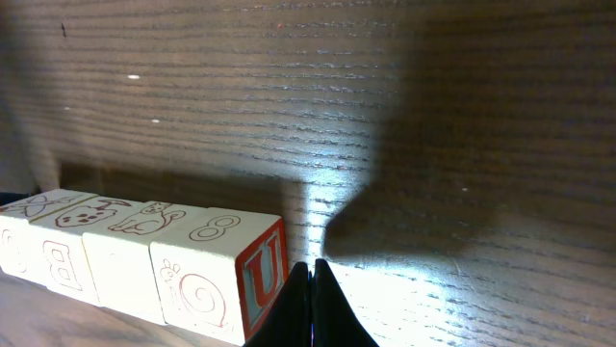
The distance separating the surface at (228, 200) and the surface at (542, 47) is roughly 100 mm.
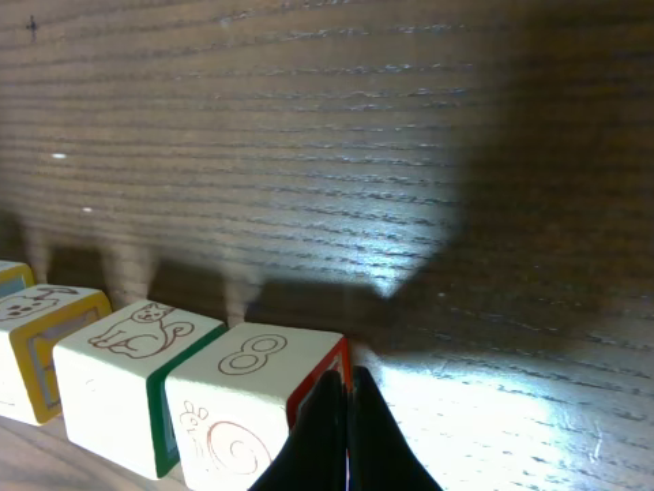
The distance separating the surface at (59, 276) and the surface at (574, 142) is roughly 153 mm.
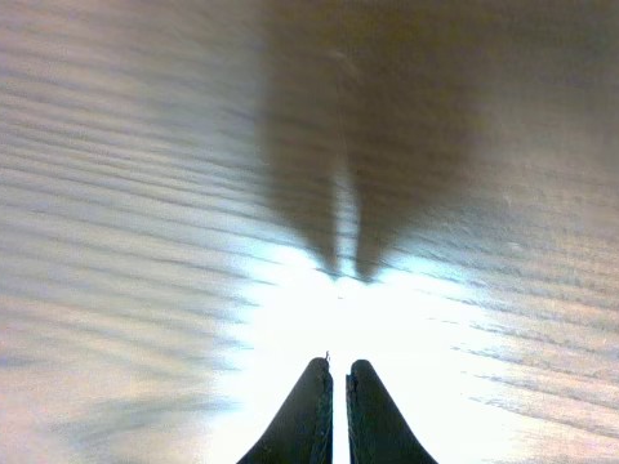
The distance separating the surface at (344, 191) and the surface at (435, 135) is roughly 22 mm.
